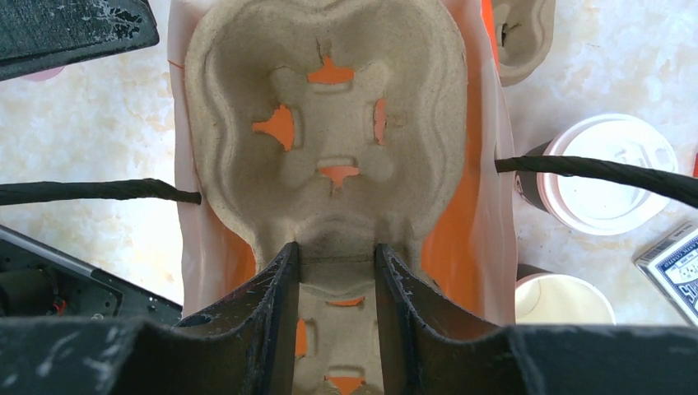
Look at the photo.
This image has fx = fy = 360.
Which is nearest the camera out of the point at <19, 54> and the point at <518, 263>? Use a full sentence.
Out of the point at <19, 54> and the point at <518, 263>, closest to the camera is the point at <19, 54>.

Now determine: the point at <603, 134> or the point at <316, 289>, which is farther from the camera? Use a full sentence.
Of the point at <603, 134> and the point at <316, 289>, the more distant from the viewpoint is the point at <603, 134>.

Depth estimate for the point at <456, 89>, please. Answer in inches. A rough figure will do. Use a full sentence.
The camera is separated from the point at <456, 89> by 5 in.

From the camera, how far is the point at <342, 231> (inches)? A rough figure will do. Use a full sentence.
Seen from the camera, the point at <342, 231> lies at a depth of 6 in.

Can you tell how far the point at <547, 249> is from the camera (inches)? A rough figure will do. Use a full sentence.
The z-distance from the camera to the point at <547, 249> is 15 in.

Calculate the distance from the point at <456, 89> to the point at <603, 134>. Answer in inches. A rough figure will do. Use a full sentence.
In the real scene, the point at <456, 89> and the point at <603, 134> are separated by 7 in, point to point.

